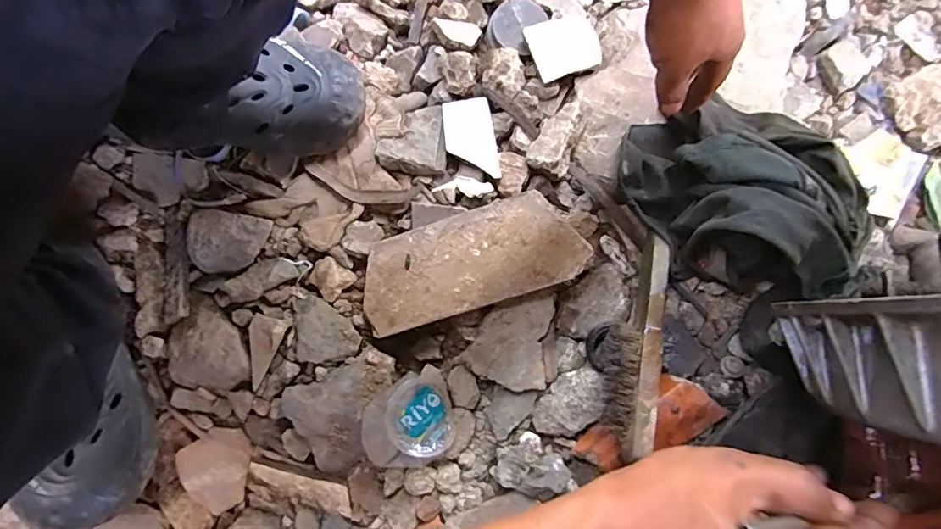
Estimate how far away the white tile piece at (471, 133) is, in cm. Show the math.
Endpoints: (483, 97), (494, 179)
True size ≈ 8.9 cm
Size in the image = √((494 - 483)² + (179 - 97)²) = 83 px
Focal length ≈ 500 px
Depth = focal length · true size / size in the image = 500 · 8.9 / 83 = 53.6 cm
